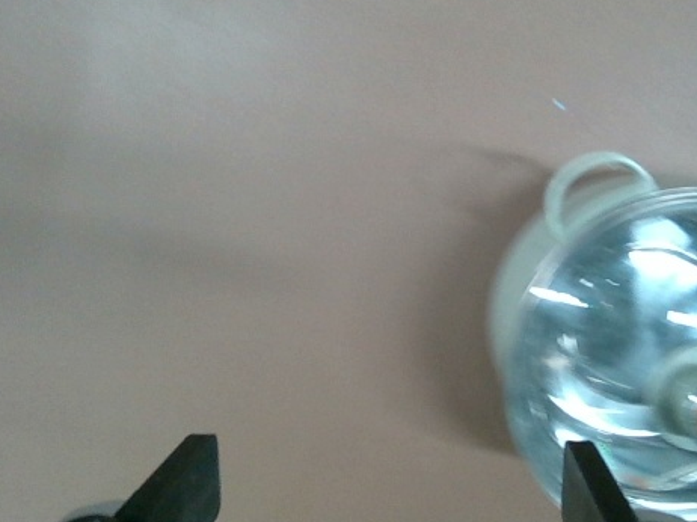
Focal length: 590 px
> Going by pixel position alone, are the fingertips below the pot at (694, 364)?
Yes.
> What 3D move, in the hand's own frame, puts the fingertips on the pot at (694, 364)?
6.7 in to the right, 0.9 in down, 7.3 in forward.
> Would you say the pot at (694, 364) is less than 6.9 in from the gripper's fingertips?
No.
